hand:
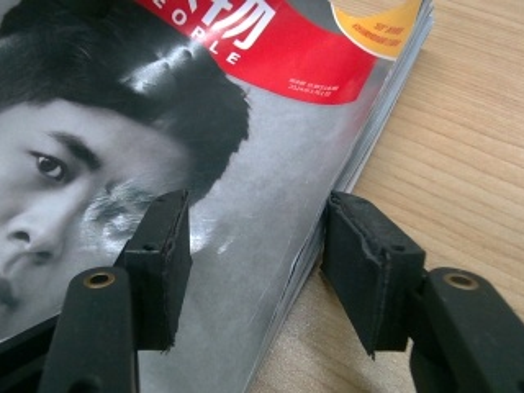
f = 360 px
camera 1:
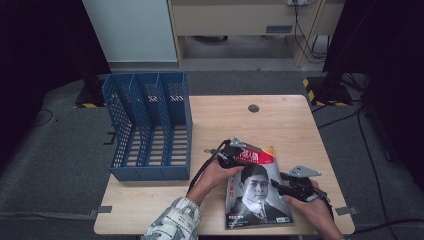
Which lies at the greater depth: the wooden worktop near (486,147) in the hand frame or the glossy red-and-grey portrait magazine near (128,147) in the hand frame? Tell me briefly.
The farther one is the wooden worktop.
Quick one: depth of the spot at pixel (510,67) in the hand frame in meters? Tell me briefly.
I'd estimate 0.166 m.
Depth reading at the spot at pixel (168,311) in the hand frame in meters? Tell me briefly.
Estimated at 0.070 m.
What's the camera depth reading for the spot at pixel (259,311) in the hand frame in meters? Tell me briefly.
About 0.087 m from the camera.
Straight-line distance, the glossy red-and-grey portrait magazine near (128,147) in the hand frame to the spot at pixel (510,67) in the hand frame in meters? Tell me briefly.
Roughly 0.166 m.
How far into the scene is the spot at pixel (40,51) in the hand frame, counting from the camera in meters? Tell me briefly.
I'd say 0.146 m.
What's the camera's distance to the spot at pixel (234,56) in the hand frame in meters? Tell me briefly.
It's roughly 0.155 m from the lens.
